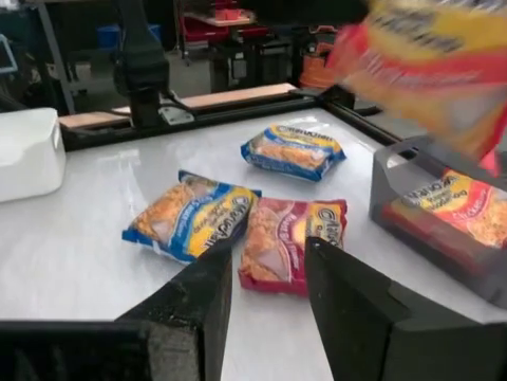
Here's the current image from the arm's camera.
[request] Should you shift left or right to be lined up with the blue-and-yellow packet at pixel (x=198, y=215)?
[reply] left
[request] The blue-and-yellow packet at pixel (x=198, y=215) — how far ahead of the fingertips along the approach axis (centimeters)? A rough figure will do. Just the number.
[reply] 25
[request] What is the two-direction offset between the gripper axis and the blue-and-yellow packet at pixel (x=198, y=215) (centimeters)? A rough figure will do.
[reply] 5 left; 10 down
